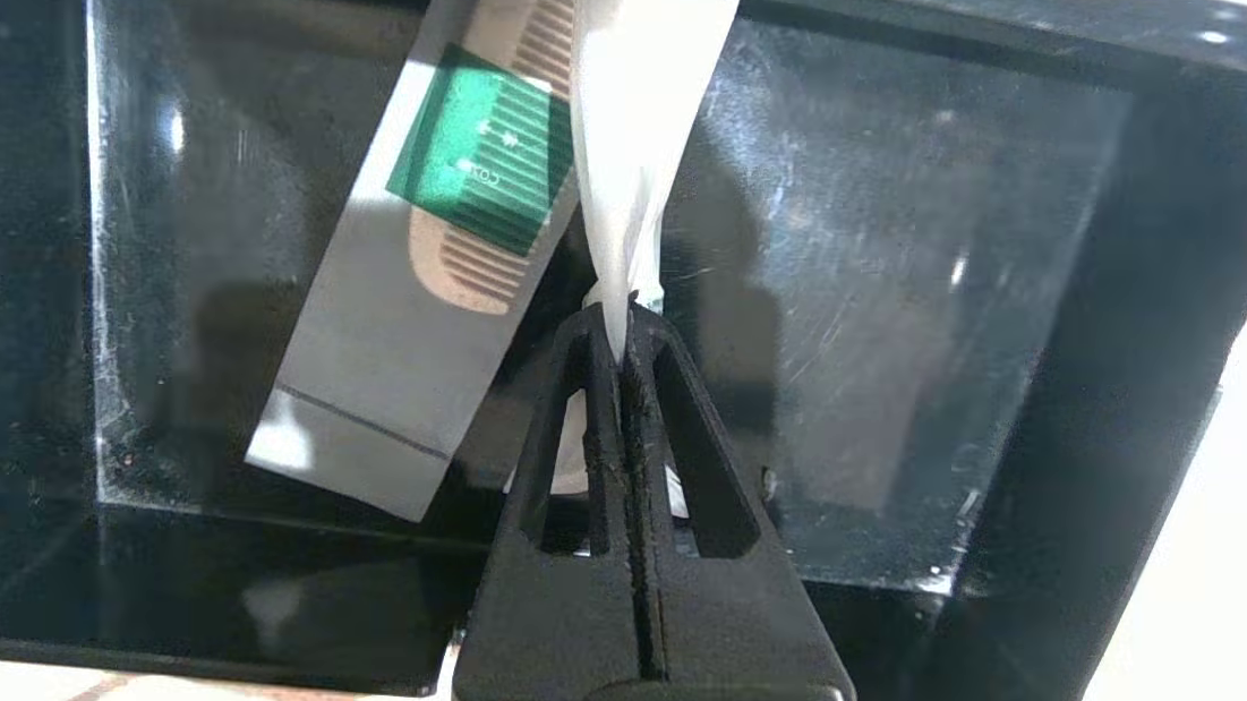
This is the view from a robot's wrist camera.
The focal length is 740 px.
The z-distance from the camera to the green label is fourteen centimetres.
The estimated width of the green label is three centimetres.
